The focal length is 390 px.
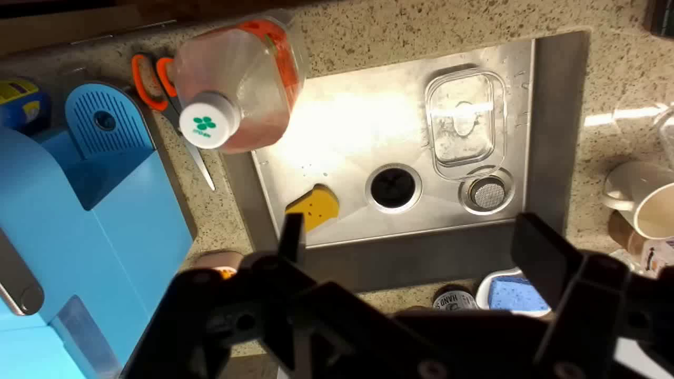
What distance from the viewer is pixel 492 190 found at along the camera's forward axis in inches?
29.87

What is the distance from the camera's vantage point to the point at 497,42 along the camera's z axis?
0.50 m

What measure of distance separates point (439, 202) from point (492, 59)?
0.28 m

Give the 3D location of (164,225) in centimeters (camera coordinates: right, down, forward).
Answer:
(-23.5, 4.7, 51.7)

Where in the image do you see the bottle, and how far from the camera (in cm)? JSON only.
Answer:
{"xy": [242, 84], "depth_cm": 25.5}

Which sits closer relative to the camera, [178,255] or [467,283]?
[178,255]

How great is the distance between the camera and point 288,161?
73.5 cm

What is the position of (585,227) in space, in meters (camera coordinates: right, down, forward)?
(0.402, 0.061, 0.632)

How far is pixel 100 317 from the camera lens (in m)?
0.38

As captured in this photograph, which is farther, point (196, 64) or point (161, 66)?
point (161, 66)

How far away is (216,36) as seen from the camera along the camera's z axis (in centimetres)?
26.8

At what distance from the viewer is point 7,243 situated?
0.960 ft

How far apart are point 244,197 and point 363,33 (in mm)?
314

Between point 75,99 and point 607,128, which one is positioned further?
point 607,128

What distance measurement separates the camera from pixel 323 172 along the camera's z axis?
75.1cm

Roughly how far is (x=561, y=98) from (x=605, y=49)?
9.9cm

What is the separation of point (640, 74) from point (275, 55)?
50.9 centimetres

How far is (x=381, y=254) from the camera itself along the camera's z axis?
78.1 centimetres
